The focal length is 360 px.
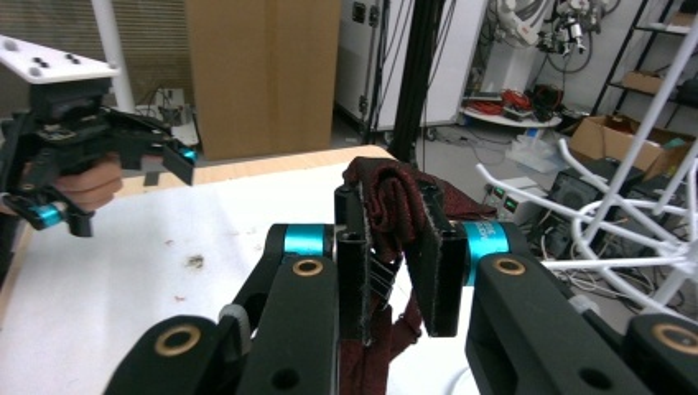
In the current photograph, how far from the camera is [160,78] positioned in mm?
2254

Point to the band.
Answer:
[392,204]

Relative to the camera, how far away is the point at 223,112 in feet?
6.420

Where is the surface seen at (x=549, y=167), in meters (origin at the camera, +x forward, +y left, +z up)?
(2.364, -1.326, 0.197)

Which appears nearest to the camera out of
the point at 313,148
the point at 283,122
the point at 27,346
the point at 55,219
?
the point at 55,219

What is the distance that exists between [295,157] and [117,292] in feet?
1.320

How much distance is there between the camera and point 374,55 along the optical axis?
2141 mm

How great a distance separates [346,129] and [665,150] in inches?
74.89

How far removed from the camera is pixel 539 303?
59 mm

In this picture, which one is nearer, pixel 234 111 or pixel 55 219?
pixel 55 219

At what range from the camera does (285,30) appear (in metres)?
1.833

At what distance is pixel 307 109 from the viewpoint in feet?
6.904

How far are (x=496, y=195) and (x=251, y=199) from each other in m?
1.528

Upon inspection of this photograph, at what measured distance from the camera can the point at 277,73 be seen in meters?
1.936

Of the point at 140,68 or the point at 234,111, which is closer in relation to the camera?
the point at 234,111

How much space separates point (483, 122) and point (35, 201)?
318.3 cm

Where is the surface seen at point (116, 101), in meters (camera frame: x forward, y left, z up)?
(2.193, 1.438, 0.590)

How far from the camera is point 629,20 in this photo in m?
2.711
